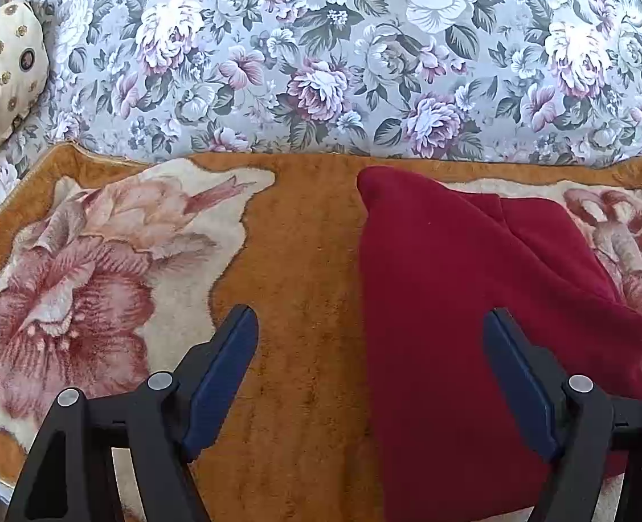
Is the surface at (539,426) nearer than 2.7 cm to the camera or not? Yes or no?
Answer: no
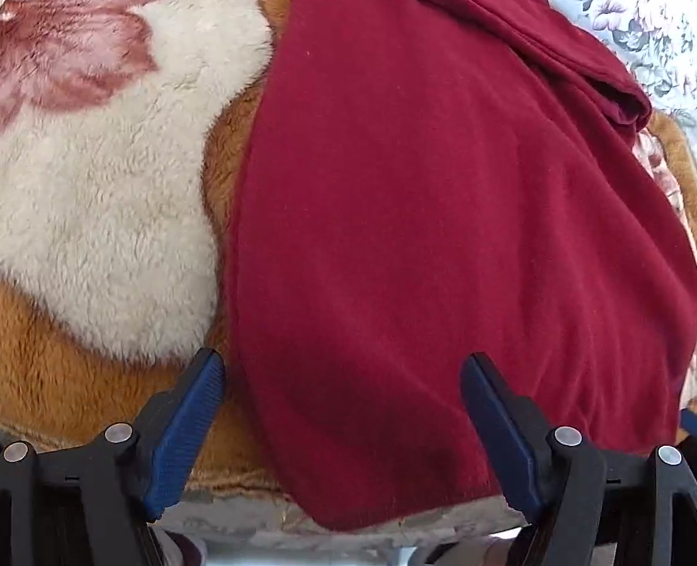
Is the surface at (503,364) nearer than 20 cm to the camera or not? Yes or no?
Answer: yes
